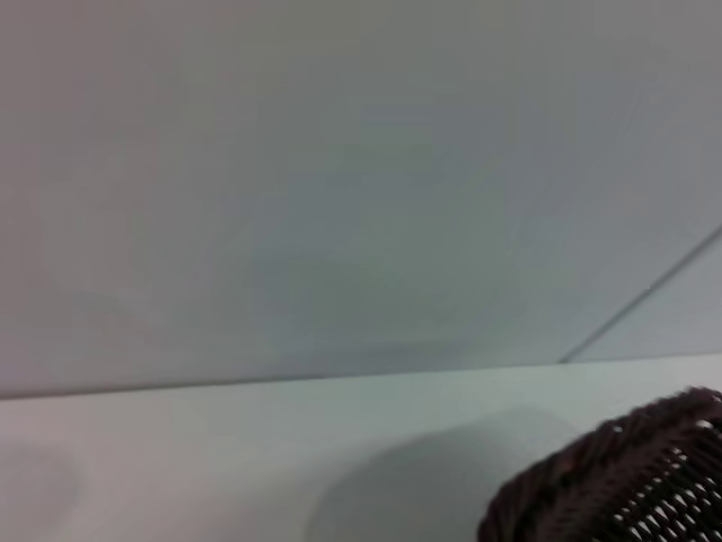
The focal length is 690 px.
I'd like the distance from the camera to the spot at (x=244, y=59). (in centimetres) Somewhere near 17.3 cm.
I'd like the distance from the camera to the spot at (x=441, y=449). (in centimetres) Estimated at 35.2 cm.
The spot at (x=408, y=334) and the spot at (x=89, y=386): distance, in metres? I'd say 0.145 m.
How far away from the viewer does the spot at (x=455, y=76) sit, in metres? Depth: 0.197 m.
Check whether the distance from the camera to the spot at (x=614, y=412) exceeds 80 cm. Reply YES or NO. NO
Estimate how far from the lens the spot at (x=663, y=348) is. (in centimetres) Maybe 47.8 cm.
